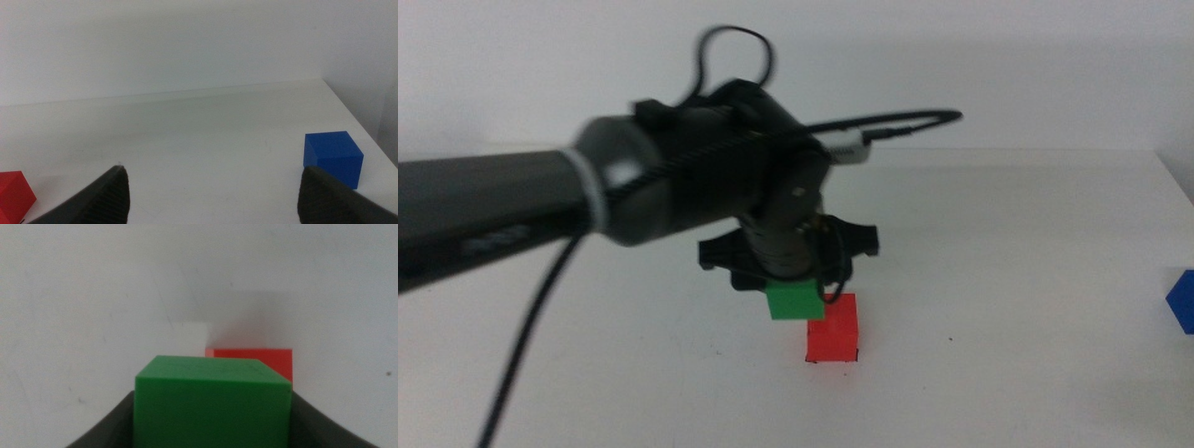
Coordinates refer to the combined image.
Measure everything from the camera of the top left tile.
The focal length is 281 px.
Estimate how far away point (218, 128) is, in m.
0.491
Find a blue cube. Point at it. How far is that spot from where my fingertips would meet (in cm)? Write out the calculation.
Where the fingertips would meet: pixel (214, 186), depth ~ 11.9 cm
Blue cube: pixel (333, 158), depth ~ 30.6 cm
Forward = object depth - fingertip depth = 30.6 - 11.9 = 18.7 cm
Right of the fingertips ~ 13.9 cm
Down from the fingertips ~ 1.9 cm
Straight-line distance = sqrt(forward**2 + right**2 + down**2) = sqrt(18.7**2 + 13.9**2 + 1.9**2) = 23.4 cm
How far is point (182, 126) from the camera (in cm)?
51.0
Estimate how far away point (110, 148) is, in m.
0.471
